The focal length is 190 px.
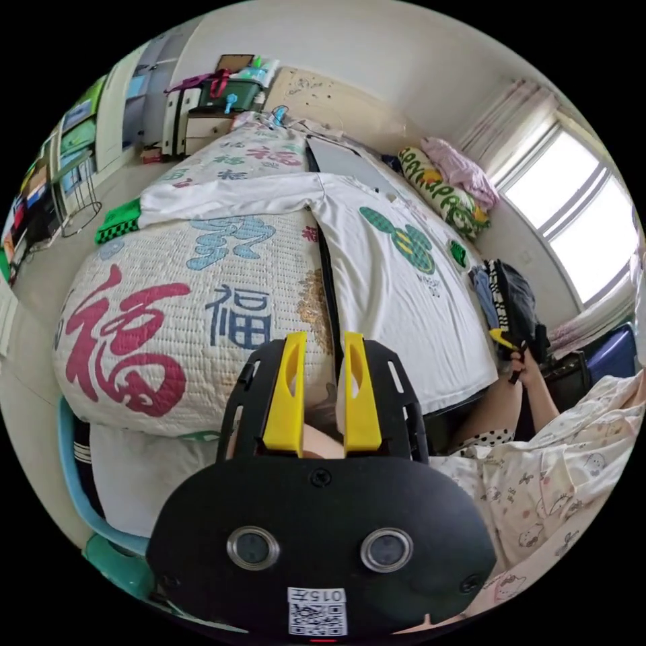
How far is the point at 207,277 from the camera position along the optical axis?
326 mm

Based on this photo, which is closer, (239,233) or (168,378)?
(168,378)

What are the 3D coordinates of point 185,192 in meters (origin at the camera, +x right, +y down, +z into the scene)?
(-0.385, -0.376, 0.348)

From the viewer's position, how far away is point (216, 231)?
38.9 cm

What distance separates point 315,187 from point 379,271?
18.37 inches

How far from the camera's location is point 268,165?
65.8 cm

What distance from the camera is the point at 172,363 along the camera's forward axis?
237 mm

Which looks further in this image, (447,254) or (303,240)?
(447,254)

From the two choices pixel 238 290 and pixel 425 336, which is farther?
pixel 425 336

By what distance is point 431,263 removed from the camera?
0.710 m

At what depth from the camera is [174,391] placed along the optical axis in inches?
9.40

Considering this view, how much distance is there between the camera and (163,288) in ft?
0.866

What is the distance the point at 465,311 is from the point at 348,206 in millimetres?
650

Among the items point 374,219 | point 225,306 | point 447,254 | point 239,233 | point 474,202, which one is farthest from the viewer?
point 474,202

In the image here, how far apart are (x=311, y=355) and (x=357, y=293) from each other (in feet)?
0.647

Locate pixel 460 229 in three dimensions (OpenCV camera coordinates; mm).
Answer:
(1597, -1188, 1701)

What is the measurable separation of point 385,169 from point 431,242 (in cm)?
164.9

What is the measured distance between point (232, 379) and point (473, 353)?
2.501 ft

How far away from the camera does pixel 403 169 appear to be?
1.913m

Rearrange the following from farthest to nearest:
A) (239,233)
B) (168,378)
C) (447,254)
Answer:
(447,254) > (239,233) > (168,378)

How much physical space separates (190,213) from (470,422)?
4.549 feet

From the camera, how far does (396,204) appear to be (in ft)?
2.988

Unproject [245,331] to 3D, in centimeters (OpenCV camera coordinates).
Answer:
(-13.6, 0.2, 30.7)
